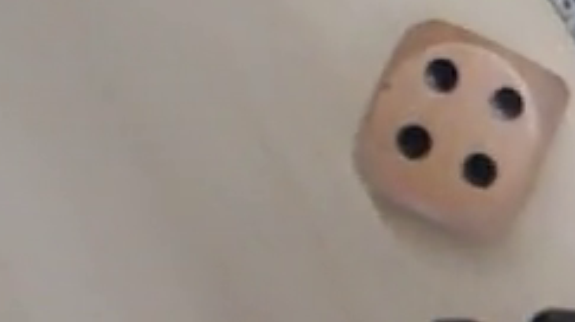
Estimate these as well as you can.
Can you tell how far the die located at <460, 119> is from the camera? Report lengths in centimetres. 18.5 cm.
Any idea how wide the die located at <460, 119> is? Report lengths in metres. 0.029 m.
